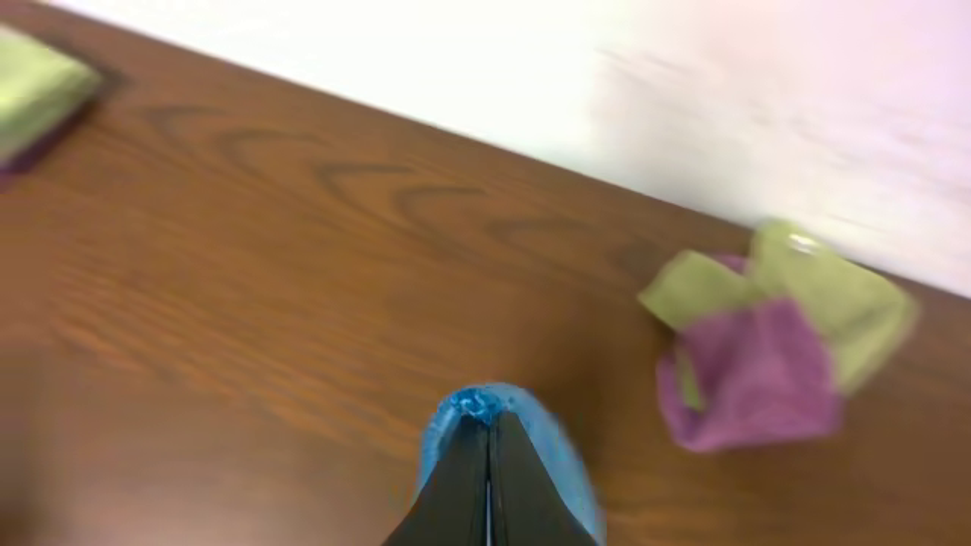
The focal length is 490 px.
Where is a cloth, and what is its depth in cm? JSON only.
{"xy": [756, 354], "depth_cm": 43.9}
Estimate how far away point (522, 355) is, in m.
0.467
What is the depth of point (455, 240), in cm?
51.1
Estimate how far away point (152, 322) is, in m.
0.442
